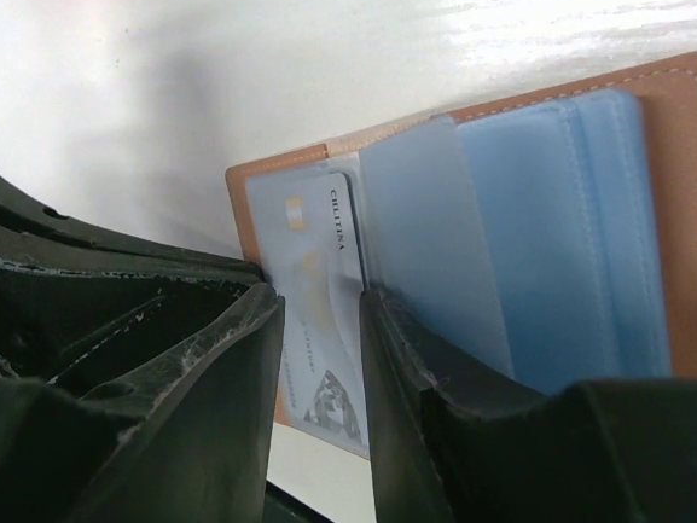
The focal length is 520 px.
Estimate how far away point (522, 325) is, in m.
0.117
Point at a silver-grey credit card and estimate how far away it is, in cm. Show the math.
Location: (301, 205)
Endpoints: (296, 176), (342, 446)
Size in pixels = √((342 - 296)² + (446 - 176)²) = 274 px
Physical size ≈ 9.5 cm
Distance = focal length × physical size / size in pixels = 520 × 9.5 / 274 = 18.0 cm
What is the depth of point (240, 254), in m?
0.212
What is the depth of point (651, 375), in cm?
10.5
